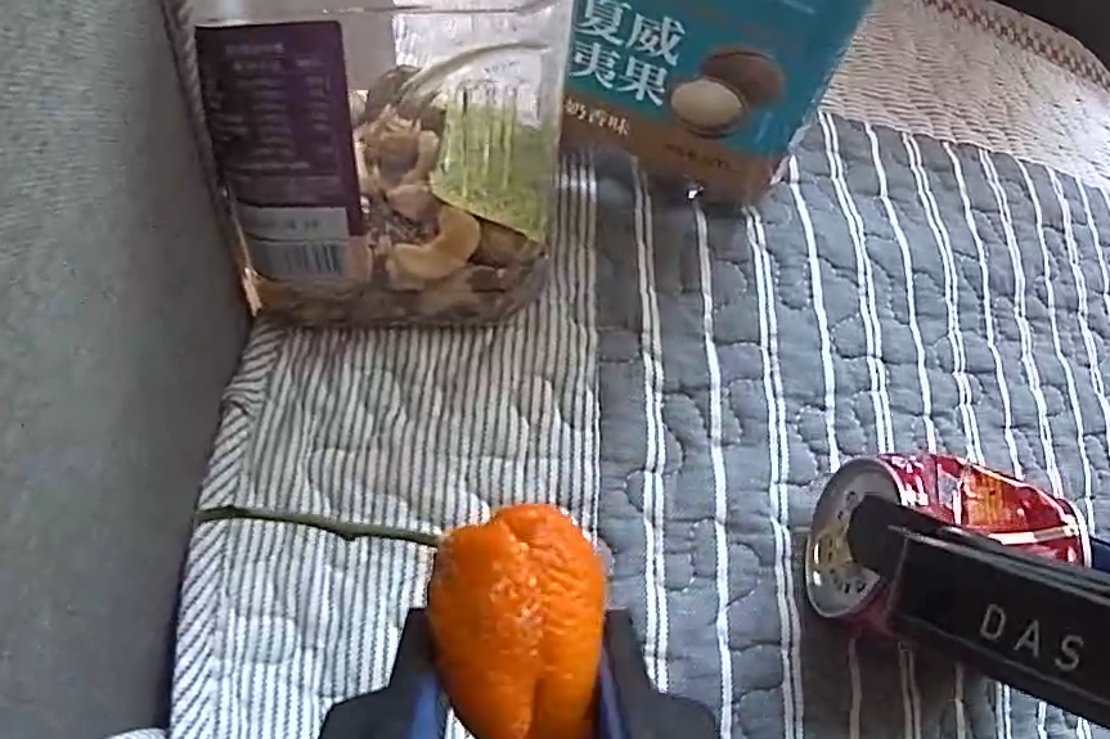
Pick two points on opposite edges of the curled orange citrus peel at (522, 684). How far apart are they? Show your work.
Real span ≈ 2.0 cm
Edges: (440, 679), (597, 690)
Span in the image = √((597 − 440)² + (690 − 679)²) = 157 px
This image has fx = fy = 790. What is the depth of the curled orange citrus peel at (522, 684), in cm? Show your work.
Depth = focal length × real span ÷ span in the image = 790 × 2.0 ÷ 157 = 10.1 cm
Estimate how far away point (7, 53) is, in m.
0.081
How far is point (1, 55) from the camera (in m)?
0.080
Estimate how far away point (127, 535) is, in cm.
15.7
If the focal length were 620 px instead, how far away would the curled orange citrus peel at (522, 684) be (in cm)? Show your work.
Depth = focal length × real span ÷ span in the image = 620 × 2.0 ÷ 157 = 7.9 cm
